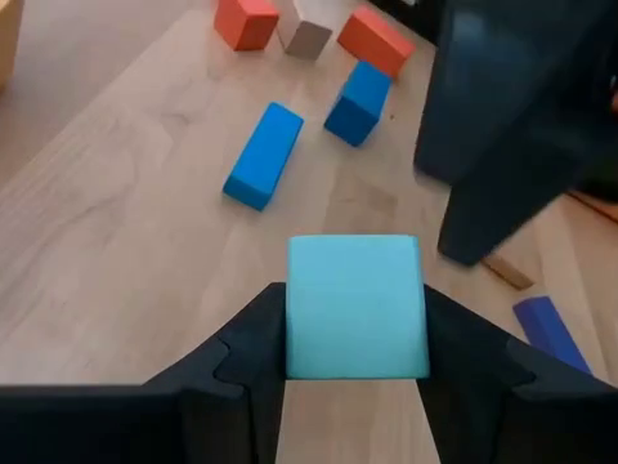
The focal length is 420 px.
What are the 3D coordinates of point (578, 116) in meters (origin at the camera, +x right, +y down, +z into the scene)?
(0.085, -0.036, 0.130)

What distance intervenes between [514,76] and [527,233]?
305 millimetres

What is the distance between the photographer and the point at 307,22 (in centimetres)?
31.2

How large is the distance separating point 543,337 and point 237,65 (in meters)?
0.274

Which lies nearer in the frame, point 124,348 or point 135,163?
point 124,348

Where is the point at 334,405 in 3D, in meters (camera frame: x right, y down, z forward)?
(0.011, 0.079, 0.189)

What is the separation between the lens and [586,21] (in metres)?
0.078

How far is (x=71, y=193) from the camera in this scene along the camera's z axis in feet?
0.607

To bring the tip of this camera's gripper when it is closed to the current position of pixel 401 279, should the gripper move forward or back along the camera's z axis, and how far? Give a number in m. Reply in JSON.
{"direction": "back", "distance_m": 0.023}

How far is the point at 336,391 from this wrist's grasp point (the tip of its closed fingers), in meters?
0.099

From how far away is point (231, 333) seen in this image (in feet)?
0.250

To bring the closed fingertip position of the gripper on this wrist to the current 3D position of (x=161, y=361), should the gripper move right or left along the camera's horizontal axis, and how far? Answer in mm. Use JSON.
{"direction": "left", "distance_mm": 69}

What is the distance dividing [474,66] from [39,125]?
0.196 metres

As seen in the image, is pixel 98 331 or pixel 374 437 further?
pixel 374 437

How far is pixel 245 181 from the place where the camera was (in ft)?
0.712

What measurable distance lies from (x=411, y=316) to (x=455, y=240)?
50 mm

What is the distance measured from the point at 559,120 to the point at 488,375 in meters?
0.101

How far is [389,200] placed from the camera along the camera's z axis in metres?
0.289

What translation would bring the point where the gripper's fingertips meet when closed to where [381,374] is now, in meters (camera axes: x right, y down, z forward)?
(0.004, 0.007, -0.029)

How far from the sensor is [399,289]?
0.085m

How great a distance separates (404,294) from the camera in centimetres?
8.5

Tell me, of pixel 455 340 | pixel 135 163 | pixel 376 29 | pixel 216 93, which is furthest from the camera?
pixel 376 29

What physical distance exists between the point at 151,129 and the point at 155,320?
0.108 metres

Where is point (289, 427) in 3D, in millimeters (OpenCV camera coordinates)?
(-8, 82, 174)

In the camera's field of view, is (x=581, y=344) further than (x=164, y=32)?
Yes

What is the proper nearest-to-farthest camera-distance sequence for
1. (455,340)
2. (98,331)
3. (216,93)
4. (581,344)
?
(455,340), (98,331), (216,93), (581,344)

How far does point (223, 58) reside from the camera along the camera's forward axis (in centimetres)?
28.8
